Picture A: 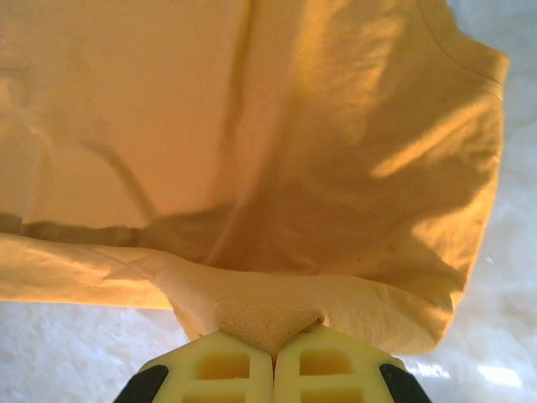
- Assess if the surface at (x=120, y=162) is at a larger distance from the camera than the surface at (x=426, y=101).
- yep
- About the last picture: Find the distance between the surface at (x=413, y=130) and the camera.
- 21.9 centimetres
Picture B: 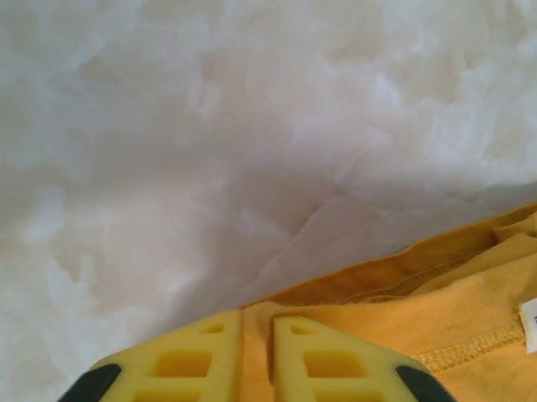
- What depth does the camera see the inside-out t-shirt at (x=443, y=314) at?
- 13.6 centimetres
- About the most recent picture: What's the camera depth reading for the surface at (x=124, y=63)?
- 14.5 centimetres
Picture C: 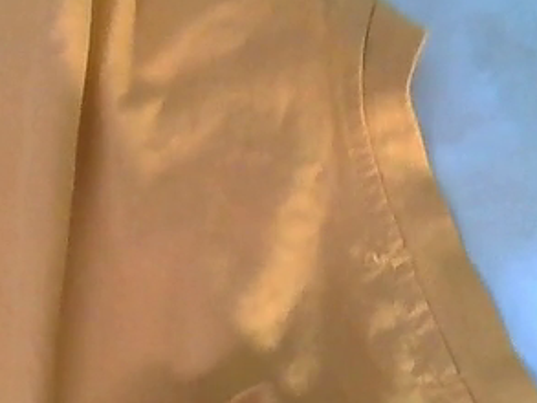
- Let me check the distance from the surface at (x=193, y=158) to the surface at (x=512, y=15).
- 10.4 centimetres
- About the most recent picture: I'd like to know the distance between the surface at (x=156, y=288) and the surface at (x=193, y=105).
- 6.1 centimetres
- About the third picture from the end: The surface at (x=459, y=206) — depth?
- 20.7 centimetres
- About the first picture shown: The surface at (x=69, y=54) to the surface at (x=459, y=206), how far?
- 39.0 centimetres
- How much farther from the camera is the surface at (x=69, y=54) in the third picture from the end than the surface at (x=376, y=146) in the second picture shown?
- 17.5 centimetres
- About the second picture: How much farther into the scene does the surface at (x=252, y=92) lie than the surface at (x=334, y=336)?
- 7.9 centimetres
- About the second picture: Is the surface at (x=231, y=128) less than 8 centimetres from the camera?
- nope
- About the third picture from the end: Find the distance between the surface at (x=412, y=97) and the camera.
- 22.0 centimetres
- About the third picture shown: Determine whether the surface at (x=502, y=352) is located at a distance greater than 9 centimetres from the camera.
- yep
